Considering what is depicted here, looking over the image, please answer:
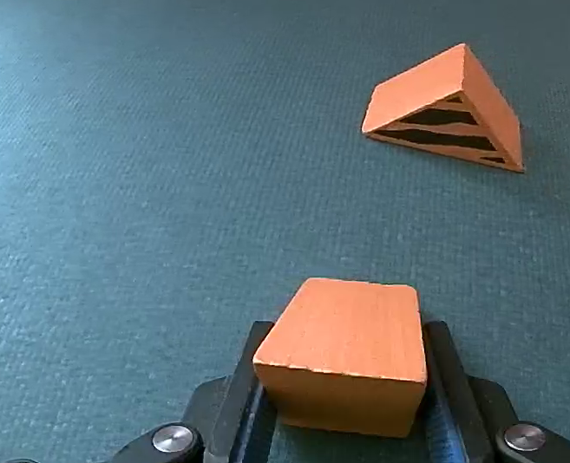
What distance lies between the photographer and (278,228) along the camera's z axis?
154 mm

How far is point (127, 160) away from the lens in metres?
0.17

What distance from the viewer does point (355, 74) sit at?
201 mm

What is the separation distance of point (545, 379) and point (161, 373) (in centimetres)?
9.6

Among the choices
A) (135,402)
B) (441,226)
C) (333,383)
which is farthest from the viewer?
(441,226)

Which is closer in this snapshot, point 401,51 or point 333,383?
point 333,383

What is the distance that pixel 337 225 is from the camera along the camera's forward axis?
6.06 inches

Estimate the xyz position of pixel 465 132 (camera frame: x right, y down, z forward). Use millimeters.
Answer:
(58, -32, 163)

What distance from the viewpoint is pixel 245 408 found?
0.288ft

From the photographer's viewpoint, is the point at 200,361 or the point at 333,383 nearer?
the point at 333,383

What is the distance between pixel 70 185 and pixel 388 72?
12.6 centimetres

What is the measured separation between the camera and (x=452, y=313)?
13.5 cm

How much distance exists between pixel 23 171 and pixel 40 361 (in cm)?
7.3

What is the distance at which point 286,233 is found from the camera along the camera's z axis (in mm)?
153

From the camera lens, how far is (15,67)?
0.686 ft

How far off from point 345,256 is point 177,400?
0.06m

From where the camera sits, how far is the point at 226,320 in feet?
0.44

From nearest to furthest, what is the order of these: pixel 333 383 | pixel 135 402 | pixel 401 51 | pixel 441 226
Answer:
1. pixel 333 383
2. pixel 135 402
3. pixel 441 226
4. pixel 401 51

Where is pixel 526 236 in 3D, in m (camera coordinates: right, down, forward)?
(0.073, 0.002, 0.152)

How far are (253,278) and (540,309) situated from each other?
7.9 centimetres

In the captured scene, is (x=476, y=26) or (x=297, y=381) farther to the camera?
(x=476, y=26)

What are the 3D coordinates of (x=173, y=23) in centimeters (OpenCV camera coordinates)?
(-5.2, -9.2, 22.6)

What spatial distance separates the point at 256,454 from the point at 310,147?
11.1 cm
